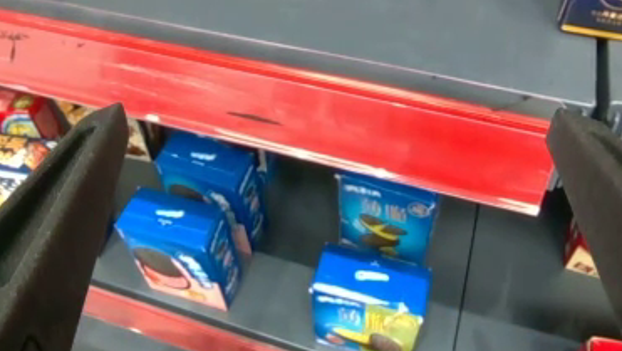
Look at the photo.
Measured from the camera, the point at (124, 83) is 0.283 meters away.
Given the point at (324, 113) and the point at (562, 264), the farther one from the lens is the point at (562, 264).
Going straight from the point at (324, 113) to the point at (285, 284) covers 0.391 meters.
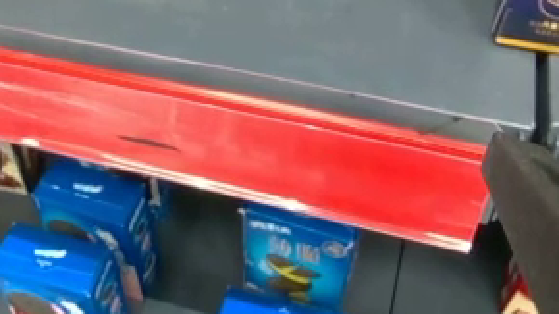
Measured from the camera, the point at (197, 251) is 0.658 meters away.
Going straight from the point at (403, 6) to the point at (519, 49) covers 0.052 meters.
